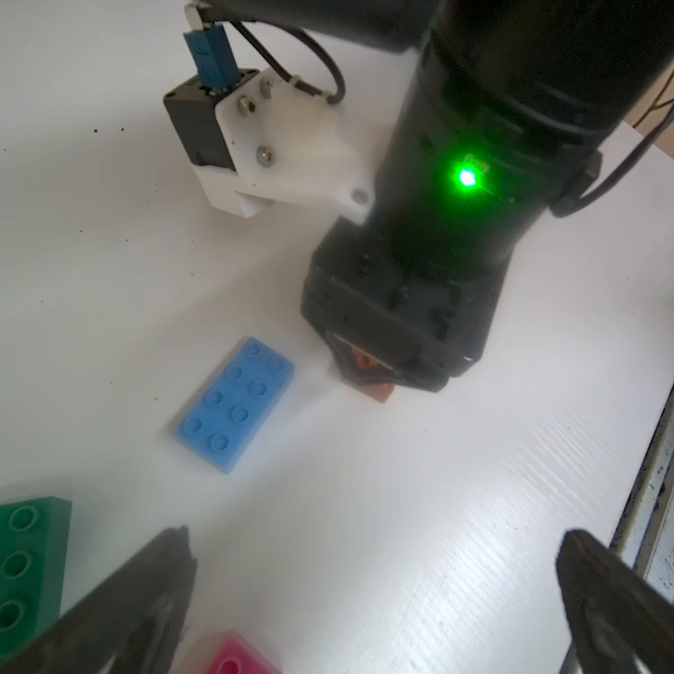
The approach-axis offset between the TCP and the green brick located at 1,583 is 2.7 cm.
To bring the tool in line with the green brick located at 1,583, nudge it left.
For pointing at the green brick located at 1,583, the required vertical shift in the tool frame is down.
